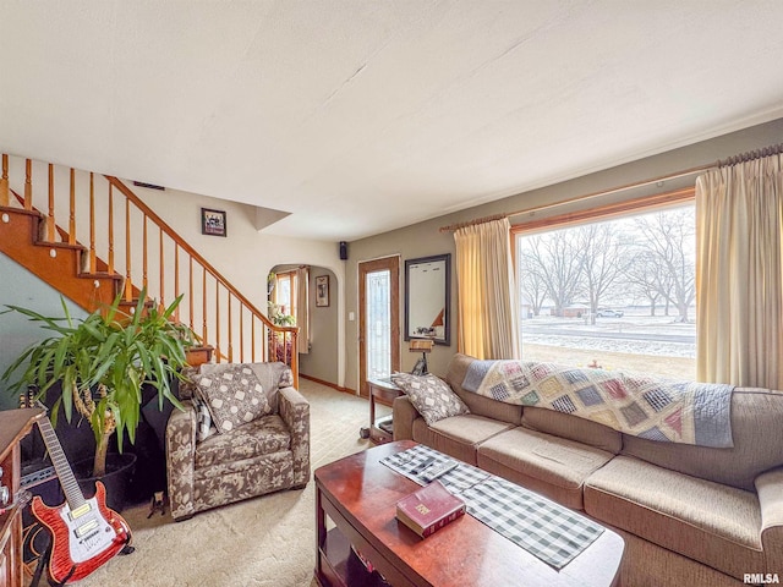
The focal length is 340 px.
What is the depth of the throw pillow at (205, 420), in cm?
230.1
